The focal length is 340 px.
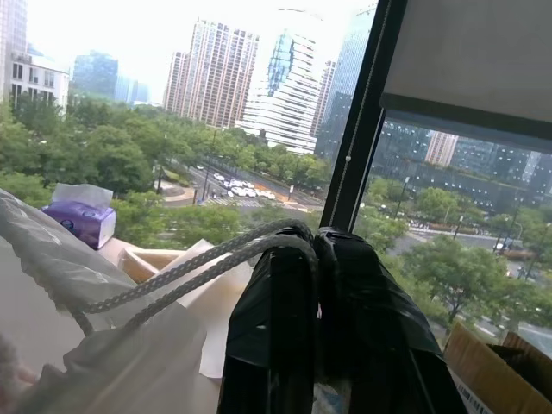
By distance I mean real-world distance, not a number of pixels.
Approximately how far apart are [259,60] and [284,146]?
0.213 metres

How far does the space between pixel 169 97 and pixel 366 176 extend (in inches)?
20.61

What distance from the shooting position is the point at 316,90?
2.585 feet

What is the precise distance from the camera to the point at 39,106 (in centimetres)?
87.6

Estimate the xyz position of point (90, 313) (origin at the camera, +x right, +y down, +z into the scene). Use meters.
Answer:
(-0.063, 0.037, 0.118)

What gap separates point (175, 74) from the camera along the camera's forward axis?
0.850 m

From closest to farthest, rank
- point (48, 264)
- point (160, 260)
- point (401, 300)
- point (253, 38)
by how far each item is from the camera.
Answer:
point (401, 300) → point (48, 264) → point (160, 260) → point (253, 38)

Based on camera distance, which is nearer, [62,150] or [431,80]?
[431,80]

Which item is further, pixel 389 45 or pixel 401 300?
pixel 389 45

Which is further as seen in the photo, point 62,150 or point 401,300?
point 62,150

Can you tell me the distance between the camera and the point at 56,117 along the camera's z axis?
87.5 cm

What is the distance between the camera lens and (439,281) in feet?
2.572

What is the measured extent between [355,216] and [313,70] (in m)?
0.351

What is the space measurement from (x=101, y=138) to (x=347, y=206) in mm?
648

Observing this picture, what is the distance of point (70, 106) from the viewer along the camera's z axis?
87.7cm

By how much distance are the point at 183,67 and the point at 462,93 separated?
628 mm

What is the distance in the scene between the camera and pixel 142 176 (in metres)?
0.897

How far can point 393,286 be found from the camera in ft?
0.222

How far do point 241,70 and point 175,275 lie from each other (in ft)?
2.644

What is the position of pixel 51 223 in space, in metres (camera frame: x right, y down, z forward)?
(-0.108, 0.008, 0.165)

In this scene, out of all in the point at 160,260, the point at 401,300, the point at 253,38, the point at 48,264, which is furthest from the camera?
the point at 253,38

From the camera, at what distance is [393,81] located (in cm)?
63.8

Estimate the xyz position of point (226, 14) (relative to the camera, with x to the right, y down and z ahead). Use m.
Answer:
(-0.108, -0.463, 0.806)
